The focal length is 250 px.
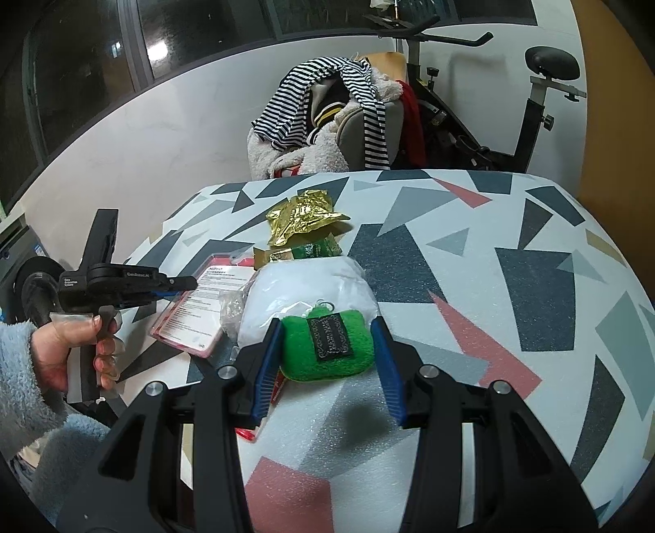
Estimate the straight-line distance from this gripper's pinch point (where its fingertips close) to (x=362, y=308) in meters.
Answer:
0.05

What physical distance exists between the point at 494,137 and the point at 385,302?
1.14 m

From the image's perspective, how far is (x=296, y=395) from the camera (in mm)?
180

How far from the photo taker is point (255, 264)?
0.945 ft

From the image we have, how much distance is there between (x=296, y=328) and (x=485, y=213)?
0.32 metres

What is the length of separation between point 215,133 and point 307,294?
1099 millimetres

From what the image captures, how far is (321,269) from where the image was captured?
20.0cm

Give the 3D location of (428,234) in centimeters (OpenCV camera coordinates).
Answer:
(12.6, -3.5, 29.8)

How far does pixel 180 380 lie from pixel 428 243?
0.32m

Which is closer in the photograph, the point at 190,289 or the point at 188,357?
the point at 188,357

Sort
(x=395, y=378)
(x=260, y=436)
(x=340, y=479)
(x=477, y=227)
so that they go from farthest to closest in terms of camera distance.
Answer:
(x=477, y=227)
(x=260, y=436)
(x=340, y=479)
(x=395, y=378)

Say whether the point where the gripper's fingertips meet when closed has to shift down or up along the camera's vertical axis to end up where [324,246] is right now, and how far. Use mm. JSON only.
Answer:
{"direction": "up", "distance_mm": 55}

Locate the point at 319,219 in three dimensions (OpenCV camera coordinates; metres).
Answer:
(-0.011, -0.059, 0.342)

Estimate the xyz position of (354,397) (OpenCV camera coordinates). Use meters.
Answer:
(0.020, 0.100, 0.170)

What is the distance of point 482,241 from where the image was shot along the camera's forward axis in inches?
10.44

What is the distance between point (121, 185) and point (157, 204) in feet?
0.72

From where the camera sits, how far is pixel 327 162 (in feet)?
2.11

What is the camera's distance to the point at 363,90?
2.055 feet

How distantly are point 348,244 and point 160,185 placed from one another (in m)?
1.06

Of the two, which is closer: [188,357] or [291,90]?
[188,357]

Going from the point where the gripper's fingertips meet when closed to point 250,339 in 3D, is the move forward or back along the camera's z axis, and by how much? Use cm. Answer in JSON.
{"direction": "forward", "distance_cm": 2.9}

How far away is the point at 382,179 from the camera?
1.517 ft

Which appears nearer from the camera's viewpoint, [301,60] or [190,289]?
[190,289]

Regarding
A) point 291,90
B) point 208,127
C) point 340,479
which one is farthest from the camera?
point 208,127

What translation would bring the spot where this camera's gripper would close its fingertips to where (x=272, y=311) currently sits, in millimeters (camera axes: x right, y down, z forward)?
(-39, -4, 38)

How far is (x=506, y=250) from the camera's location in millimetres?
243

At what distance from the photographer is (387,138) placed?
0.72 meters
